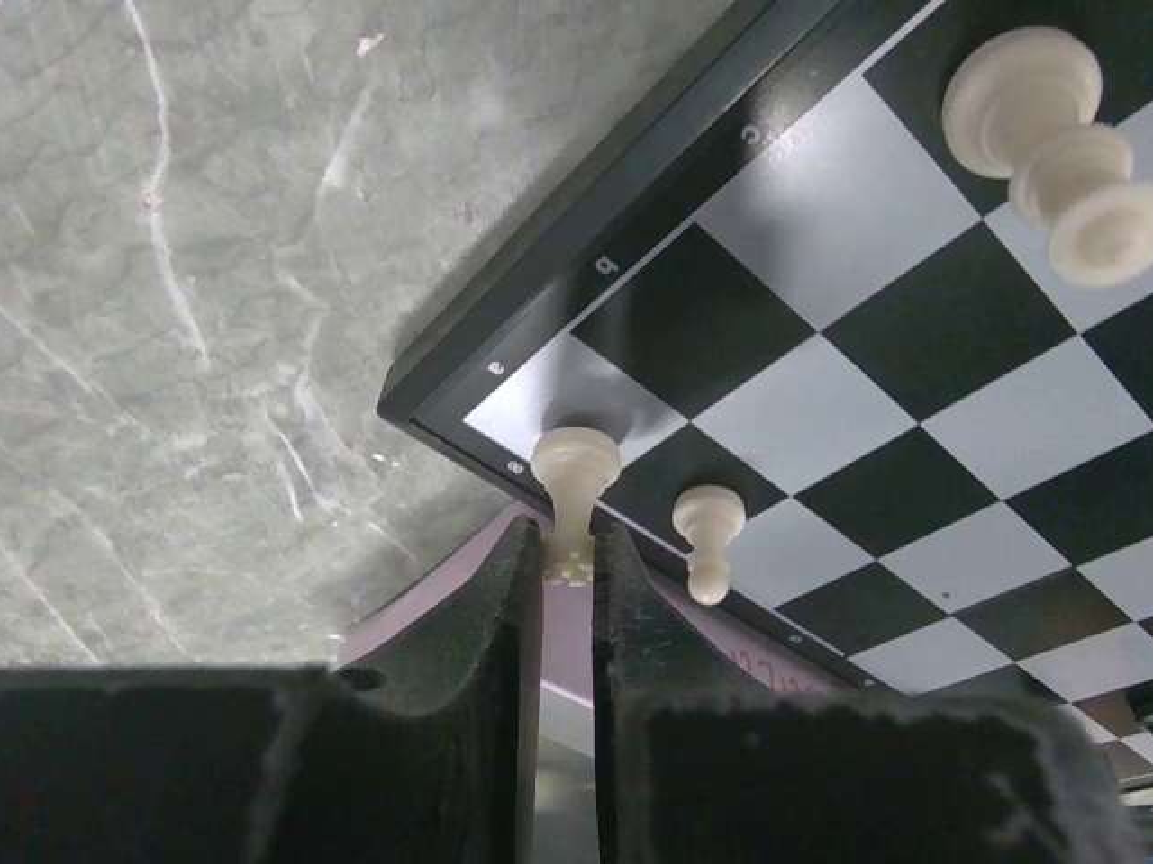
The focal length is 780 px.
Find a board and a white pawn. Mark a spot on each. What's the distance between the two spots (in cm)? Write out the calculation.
Board: at (1047, 467), depth ≈ 15.7 cm
White pawn: at (708, 504), depth ≈ 16.5 cm
Difference across the image ≈ 6.8 cm
Depth difference = 16.5 − 15.7 = 0.8 cm
Total distance = √(difference across the image² + depth difference²) = √(6.8² + 0.8²) = 6.8 cm
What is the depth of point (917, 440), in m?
0.15
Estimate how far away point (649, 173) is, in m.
0.12
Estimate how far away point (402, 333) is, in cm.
16.5
